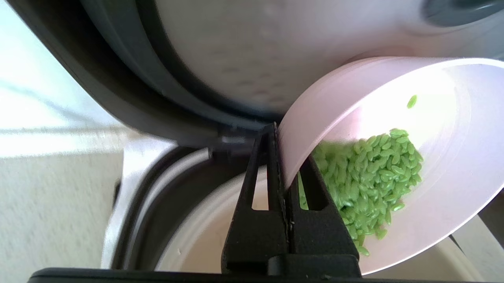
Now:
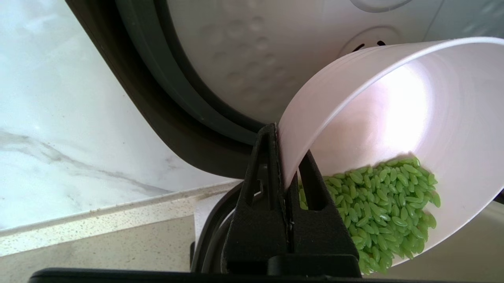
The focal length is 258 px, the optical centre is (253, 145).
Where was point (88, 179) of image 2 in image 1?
out of view
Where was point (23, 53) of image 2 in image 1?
out of view
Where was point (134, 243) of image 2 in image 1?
[45, 173]
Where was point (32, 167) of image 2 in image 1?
out of view
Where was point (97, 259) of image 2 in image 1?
out of view
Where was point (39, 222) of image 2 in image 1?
out of view
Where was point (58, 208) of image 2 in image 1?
out of view
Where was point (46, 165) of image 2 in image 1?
out of view
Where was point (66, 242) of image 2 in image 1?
out of view
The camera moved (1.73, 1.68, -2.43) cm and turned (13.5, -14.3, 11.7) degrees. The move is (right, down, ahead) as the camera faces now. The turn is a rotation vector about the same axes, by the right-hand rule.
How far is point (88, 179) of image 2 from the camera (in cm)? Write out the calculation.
Match in image 1: out of view, so can't triangulate
Estimated depth ≈ 33.9 cm
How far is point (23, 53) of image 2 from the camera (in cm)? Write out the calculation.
Match in image 1: out of view, so can't triangulate
Estimated depth ≈ 25.5 cm
